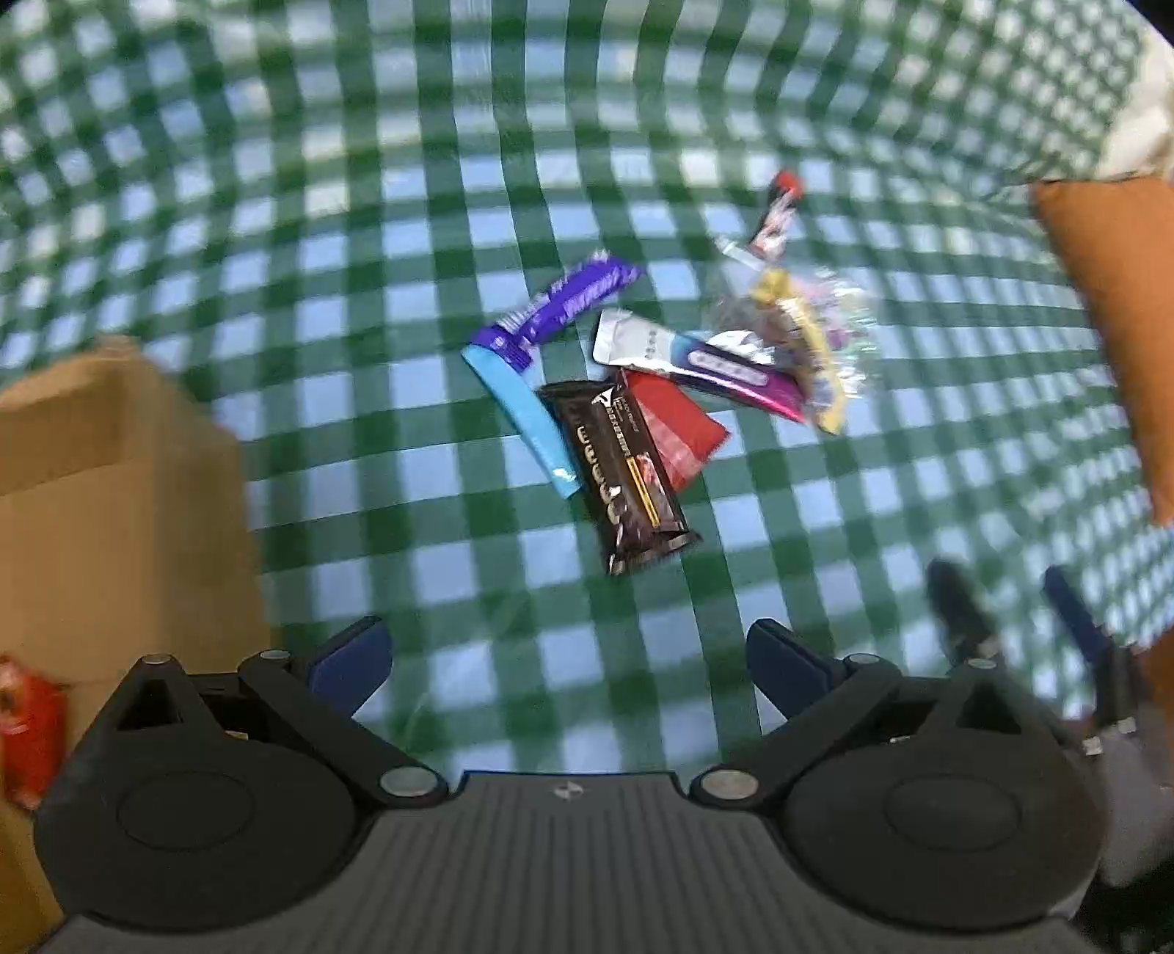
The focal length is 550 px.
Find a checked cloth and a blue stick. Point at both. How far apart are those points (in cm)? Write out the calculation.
Checked cloth: at (368, 219), depth ≈ 34.0 cm
Blue stick: at (527, 419), depth ≈ 31.4 cm
Offset across the image ≈ 19.6 cm
Depth offset = 34.0 - 31.4 = 2.6 cm
Straight-line distance = √(offset across the image² + depth offset²) = √(19.6² + 2.6²) = 19.8 cm
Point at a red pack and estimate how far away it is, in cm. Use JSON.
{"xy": [679, 430], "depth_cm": 32.8}
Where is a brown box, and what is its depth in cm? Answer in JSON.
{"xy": [108, 478], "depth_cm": 22.3}
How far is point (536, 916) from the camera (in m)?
0.04
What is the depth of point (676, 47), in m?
0.33
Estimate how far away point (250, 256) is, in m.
0.32
